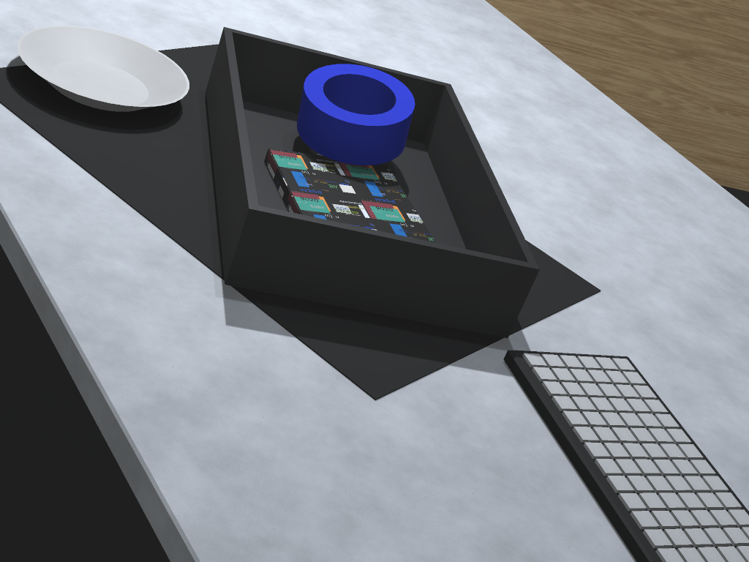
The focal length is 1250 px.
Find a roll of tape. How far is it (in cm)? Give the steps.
Location: (352, 129)
Edges: (300, 102), (409, 126)
Span in pixels = sqrt((409 - 300)^2 + (126 - 102)^2) = 112 px
Real span: about 11.2 cm
Distance = focal length * real span / span in pixels = 1250 * 11.2 / 112 = 125.0 cm
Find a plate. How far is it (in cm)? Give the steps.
Location: (102, 68)
Edges: (18, 48), (187, 91)
Span in pixels = sqrt((187 - 18)^2 + (91 - 48)^2) = 174 px
Real span: about 17.0 cm
Distance = focal length * real span / span in pixels = 1250 * 17.0 / 174 = 122.1 cm
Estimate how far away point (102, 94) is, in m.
1.252
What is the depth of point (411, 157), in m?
1.372
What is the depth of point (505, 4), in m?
3.815
